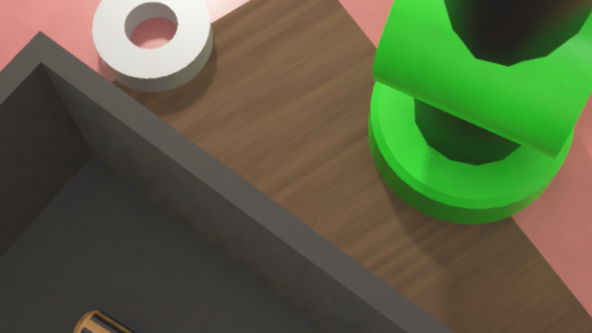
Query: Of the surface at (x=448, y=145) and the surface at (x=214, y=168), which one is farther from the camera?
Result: The surface at (x=448, y=145)
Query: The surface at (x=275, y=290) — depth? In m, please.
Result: About 0.533 m
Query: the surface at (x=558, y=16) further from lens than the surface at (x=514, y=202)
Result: No
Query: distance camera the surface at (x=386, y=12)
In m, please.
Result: About 0.600 m
